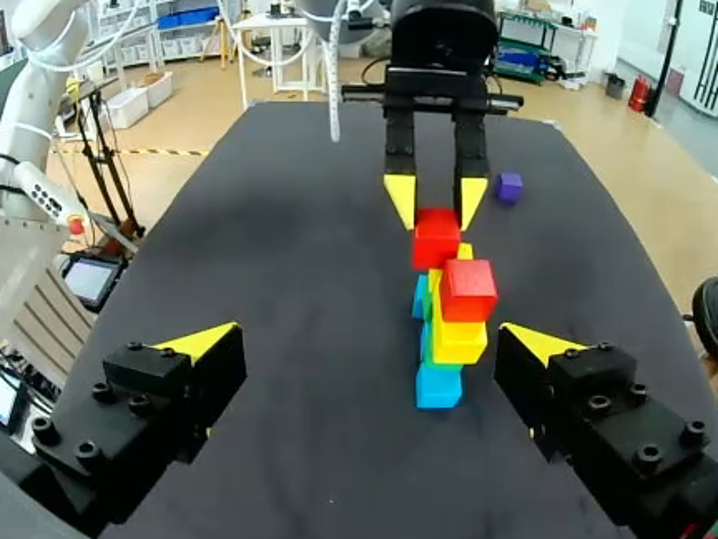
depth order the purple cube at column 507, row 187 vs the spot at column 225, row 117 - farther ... The spot at column 225, row 117
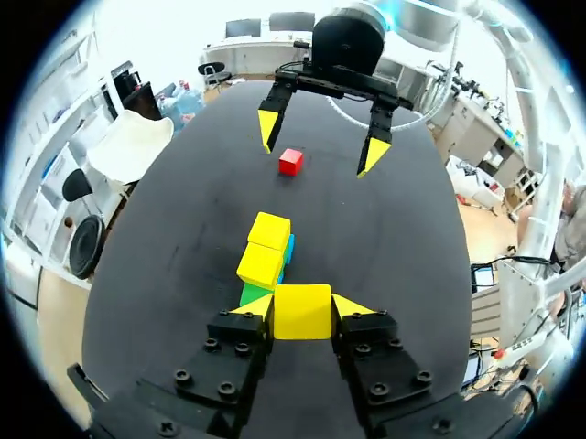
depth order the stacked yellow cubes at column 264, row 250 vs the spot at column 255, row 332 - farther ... The stacked yellow cubes at column 264, row 250
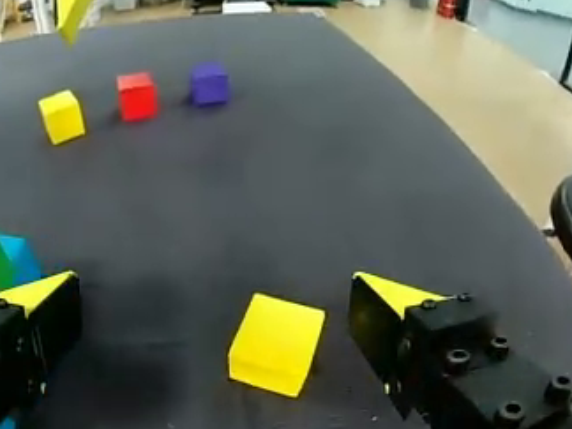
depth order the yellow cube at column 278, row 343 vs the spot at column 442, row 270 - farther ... The spot at column 442, row 270
